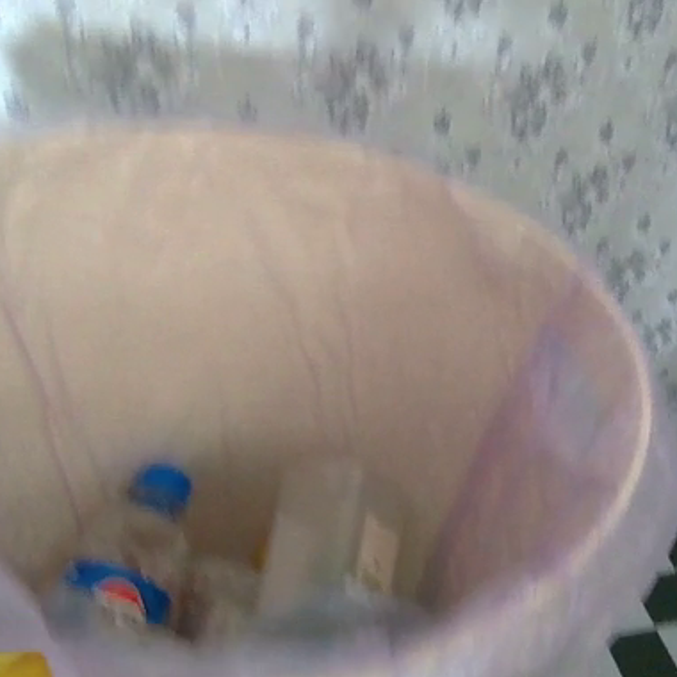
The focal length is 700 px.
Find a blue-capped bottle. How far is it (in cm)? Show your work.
Location: (161, 489)
Opposite edges: (81, 538), (188, 550)
Size in pixels = sqrt((188 - 81)^2 + (550 - 538)^2) = 108 px
True size ≈ 5.4 cm
Depth = focal length * true size / size in pixels = 700 * 5.4 / 108 = 35.0 cm
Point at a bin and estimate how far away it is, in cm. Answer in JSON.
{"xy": [560, 585], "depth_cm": 14.8}
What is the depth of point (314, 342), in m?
0.36
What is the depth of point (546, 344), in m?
0.27
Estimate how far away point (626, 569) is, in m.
0.16
